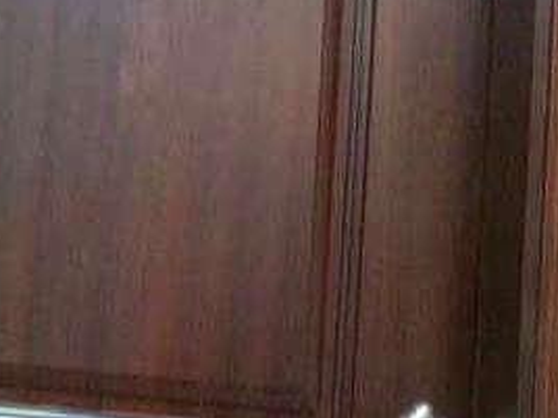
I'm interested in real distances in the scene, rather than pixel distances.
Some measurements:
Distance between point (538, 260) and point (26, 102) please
Taking depth into account, point (538, 260) and point (26, 102) are 436 mm apart.
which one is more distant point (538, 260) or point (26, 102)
Of point (538, 260) and point (26, 102), the one with the larger depth is point (26, 102).
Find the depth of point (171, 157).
The picture puts point (171, 157) at a depth of 600 mm.
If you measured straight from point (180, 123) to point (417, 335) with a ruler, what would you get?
Going straight from point (180, 123) to point (417, 335) covers 251 mm.
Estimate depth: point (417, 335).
The distance between the camera and point (417, 335) comes out to 590 mm.
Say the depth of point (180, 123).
From the lens, point (180, 123) is about 604 mm away.
